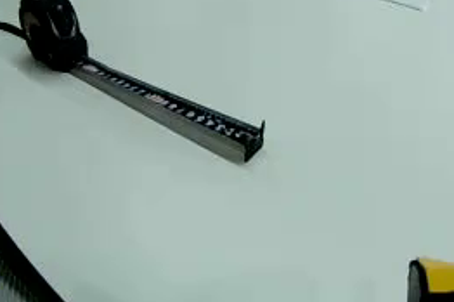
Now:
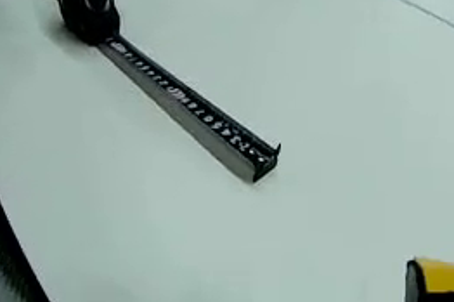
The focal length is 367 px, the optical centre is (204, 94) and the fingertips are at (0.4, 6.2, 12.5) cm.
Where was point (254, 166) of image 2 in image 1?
[243, 147]
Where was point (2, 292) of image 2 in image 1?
[7, 297]
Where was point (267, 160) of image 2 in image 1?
[254, 139]
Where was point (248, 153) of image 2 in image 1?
[235, 137]
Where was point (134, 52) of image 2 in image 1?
[106, 71]
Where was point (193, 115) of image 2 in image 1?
[175, 114]
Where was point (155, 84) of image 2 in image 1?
[133, 94]
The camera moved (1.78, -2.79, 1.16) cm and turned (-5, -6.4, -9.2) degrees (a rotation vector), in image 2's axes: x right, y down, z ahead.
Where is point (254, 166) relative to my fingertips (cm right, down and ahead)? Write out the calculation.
Same point in image 1: (243, 147)
Lens distortion: small
With the camera's turn undone = (243, 147) rotated by (5, 6.4, 9.2) degrees = (278, 124)
Parallax in y = 124 − 166 = -42 px
Pixels from centre = 124 − 94 = 30 px
Depth = (focal length × move down − pixels from centre × move ahead) / parallax = (367 × (-2.79) − 30 × 1.16) / (-42) = (-1023.93 − 34.8) / (-42) = -1058.73 / (-42) = 25.2 cm
Right of the camera = (x − centre x) × depth / focal length = (254 − 204) × 25.2 / 367 = 3.4 cm
Down from the camera = (y − centre y) × depth / focal length = (166 − 94) × 25.2 / 367 = 4.9 cm
From the fingertips = (right, down, depth) − fingertips = (3.4, 4.9, 25.2) − (0.4, 6.2, 12.5) = (3.0, -1.3, 12.7) cm
Would closing now pinch that exact spot? no
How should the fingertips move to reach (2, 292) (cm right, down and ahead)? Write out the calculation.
Same point in image 1: (7, 297)
Lens distortion: too large to triangulate
Estimated depth ≈ 17.5 cm
Right of the camera ≈ -12.3 cm
Down from the camera ≈ 12.1 cm
From the fingertips = (right, down, depth) − fingertips = (-12.3, 12.1, 17.5) − (0.4, 6.2, 12.5) = (-12.7, 5.9, 5.0) cm
Would closing now pinch that exact spot? no
